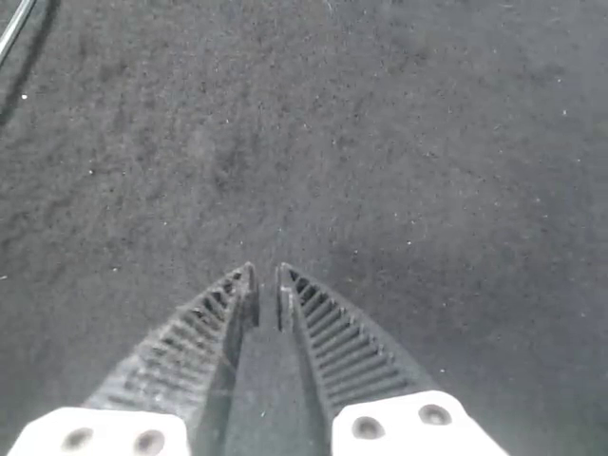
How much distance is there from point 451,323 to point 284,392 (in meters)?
0.066

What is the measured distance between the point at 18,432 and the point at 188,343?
110mm

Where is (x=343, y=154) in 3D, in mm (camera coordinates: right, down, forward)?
(18, -27, 173)

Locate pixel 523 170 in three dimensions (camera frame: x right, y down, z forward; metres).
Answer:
(0.088, -0.020, 0.170)

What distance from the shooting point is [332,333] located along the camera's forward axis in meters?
0.102

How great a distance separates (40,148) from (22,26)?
0.060 m

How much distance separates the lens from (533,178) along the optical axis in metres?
0.169

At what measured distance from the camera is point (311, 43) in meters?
0.183

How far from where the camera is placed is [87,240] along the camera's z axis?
16.9 centimetres

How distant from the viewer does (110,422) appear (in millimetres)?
74

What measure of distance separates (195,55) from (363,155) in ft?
0.274

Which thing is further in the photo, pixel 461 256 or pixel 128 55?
pixel 128 55

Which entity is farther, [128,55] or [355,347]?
[128,55]

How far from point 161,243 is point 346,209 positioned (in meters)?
0.073

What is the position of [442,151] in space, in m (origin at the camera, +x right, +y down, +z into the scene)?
(0.057, -0.028, 0.172)

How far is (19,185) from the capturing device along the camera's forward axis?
0.174 m

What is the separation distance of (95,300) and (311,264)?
0.083 metres

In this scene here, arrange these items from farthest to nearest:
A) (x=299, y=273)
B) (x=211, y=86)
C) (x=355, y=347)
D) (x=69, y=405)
1. (x=211, y=86)
2. (x=69, y=405)
3. (x=299, y=273)
4. (x=355, y=347)

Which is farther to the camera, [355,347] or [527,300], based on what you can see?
[527,300]

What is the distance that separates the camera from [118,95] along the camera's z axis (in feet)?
0.595

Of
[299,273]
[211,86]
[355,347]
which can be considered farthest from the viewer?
[211,86]

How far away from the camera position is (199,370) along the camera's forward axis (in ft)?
0.293

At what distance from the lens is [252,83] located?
0.181 metres
